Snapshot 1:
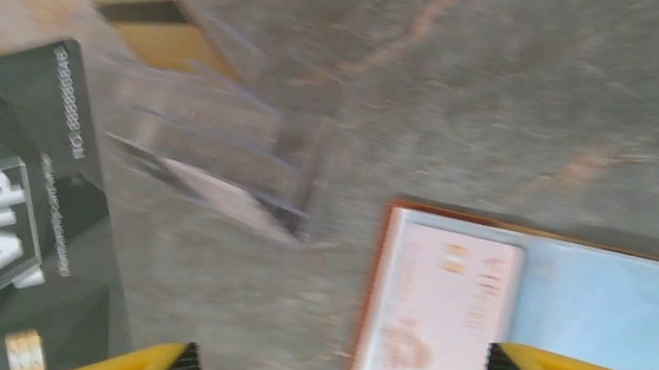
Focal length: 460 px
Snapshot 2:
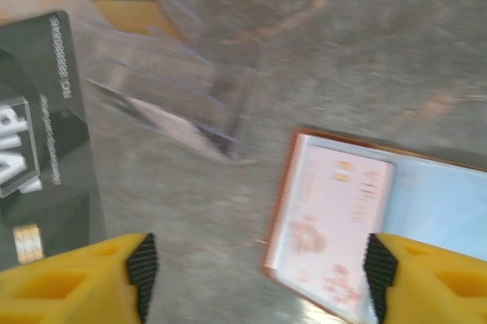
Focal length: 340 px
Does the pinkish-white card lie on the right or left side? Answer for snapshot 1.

right

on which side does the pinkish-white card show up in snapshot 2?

right

